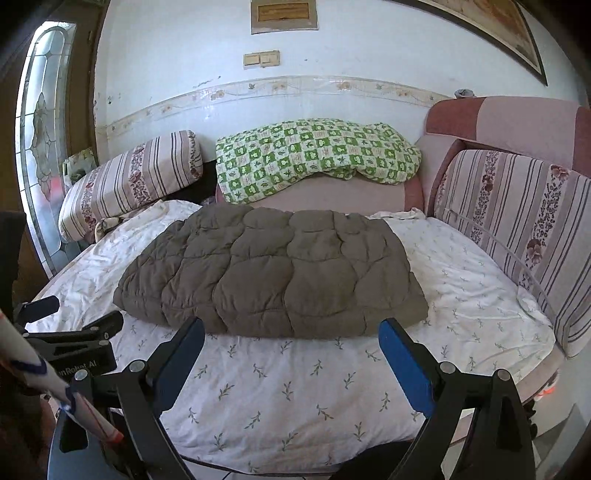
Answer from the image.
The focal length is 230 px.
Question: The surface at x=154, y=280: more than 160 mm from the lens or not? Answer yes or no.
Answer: yes

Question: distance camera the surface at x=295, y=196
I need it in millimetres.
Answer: That's 776 mm.

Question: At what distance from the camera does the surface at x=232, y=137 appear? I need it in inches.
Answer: Maybe 31.6 in.

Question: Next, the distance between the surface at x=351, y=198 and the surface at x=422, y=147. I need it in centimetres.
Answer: Estimated: 47.9 cm.

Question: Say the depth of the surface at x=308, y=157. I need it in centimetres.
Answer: Its depth is about 68.1 cm.

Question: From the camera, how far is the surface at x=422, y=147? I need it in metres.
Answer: Close to 0.828 m.

